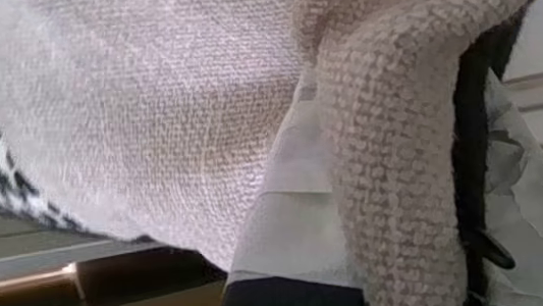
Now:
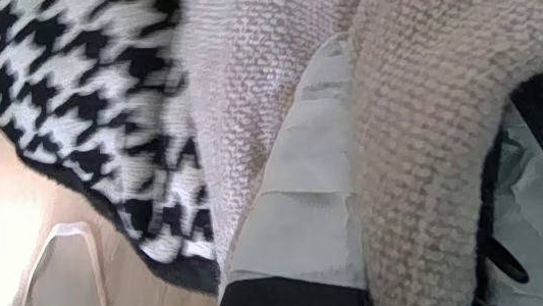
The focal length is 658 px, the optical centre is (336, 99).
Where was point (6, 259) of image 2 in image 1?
out of view
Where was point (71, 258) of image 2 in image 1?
out of view
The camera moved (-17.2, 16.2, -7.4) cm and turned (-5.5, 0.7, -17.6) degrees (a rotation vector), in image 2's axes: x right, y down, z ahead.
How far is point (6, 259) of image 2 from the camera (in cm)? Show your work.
In image 1: out of view, so can't triangulate
Estimated depth ≈ 222.3 cm
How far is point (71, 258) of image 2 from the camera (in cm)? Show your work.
In image 1: out of view, so can't triangulate
Estimated depth ≈ 188.0 cm
